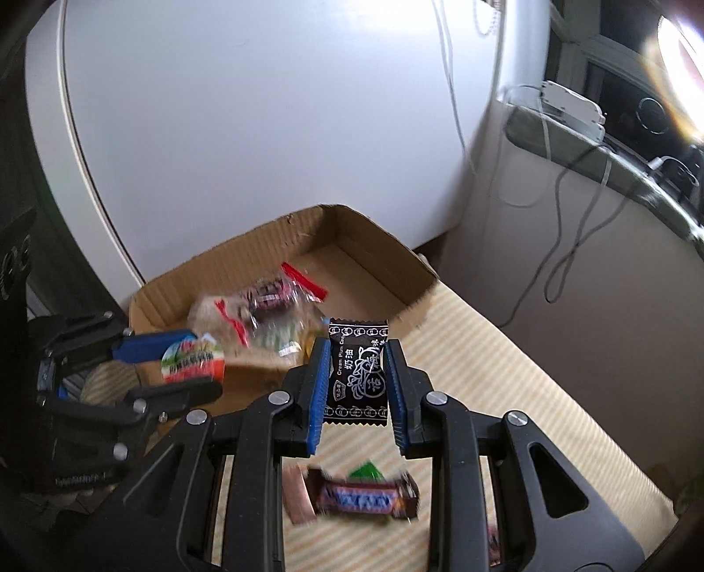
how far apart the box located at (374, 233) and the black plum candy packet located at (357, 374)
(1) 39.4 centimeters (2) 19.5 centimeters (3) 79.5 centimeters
2
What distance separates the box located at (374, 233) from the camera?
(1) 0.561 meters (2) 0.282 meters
2
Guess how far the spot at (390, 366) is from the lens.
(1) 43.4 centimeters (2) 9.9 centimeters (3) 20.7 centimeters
2
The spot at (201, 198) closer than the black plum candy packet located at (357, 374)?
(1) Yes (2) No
2
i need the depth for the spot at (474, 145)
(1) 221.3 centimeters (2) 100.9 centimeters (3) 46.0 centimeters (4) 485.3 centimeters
3
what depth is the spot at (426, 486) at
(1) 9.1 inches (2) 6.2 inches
2
